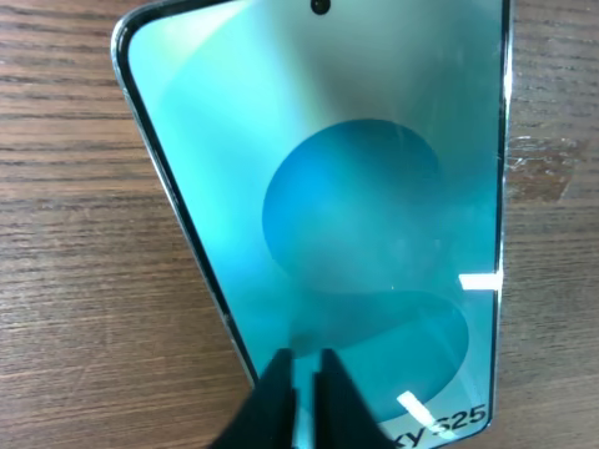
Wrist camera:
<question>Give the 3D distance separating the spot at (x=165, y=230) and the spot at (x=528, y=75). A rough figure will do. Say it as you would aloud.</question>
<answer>Nine centimetres.</answer>
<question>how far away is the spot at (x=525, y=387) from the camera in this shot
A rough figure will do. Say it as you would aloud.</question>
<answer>Fifteen centimetres.</answer>
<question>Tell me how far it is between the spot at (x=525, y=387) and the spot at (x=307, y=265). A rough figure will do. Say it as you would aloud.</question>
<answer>Eleven centimetres.</answer>
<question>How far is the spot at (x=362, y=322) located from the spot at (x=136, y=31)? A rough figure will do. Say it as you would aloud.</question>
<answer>Eight centimetres.</answer>
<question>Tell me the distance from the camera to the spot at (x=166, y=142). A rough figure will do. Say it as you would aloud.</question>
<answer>Seven centimetres.</answer>
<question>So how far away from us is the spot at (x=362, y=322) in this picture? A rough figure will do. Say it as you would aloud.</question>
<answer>Ten centimetres.</answer>
